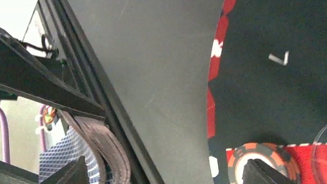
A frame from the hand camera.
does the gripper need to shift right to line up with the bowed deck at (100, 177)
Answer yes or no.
no
